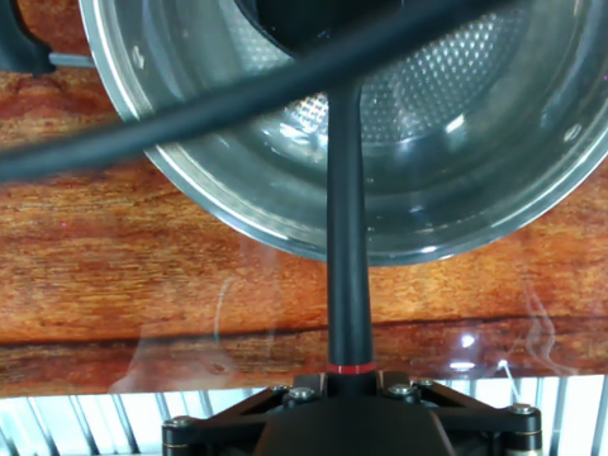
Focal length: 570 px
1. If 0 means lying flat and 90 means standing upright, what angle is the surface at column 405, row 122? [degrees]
4
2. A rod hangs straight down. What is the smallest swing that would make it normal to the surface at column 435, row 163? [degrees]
50
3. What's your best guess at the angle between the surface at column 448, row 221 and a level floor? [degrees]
81
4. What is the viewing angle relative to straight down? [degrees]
28
